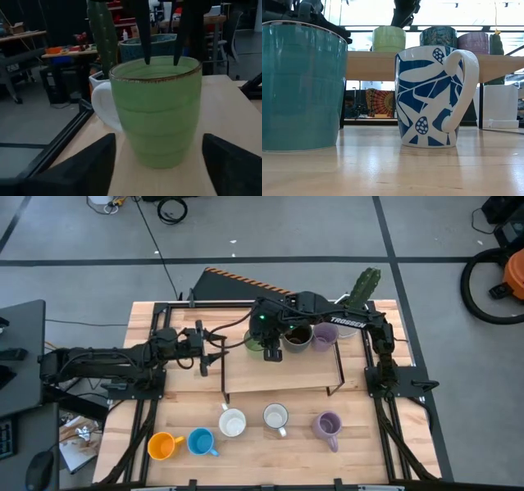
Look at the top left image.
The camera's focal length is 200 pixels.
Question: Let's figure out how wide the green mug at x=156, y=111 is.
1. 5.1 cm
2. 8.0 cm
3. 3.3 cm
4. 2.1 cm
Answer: 2.

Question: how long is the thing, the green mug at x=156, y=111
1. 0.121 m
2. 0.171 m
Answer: 1.

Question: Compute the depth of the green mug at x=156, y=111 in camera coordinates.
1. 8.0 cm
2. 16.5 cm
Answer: 2.

